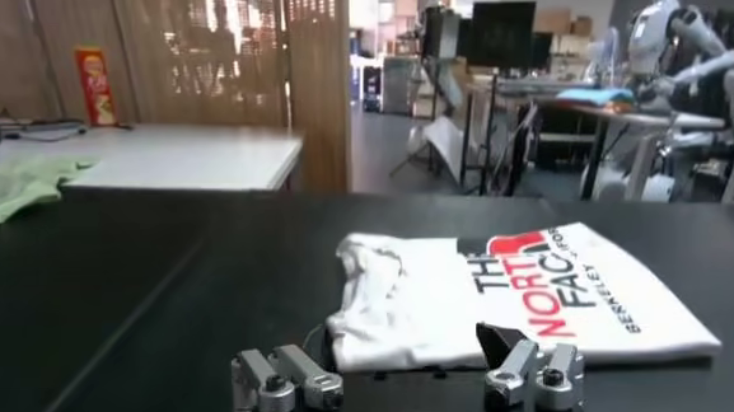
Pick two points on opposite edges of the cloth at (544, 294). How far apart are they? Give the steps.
Physical size: about 33.2 cm
Edge pixels: (343, 301), (668, 291)
Size in pixels = sqrt((668 - 343)^2 + (301 - 291)^2) = 325 px
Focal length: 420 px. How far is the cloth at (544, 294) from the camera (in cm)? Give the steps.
Depth = focal length * physical size / size in pixels = 420 * 33.2 / 325 = 42.9 cm
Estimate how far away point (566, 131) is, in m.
3.868
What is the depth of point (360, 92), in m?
6.107
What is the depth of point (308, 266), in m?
0.508
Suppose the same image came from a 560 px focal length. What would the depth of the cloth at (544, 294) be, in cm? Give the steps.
Depth = focal length * physical size / size in pixels = 560 * 33.2 / 325 = 57.2 cm
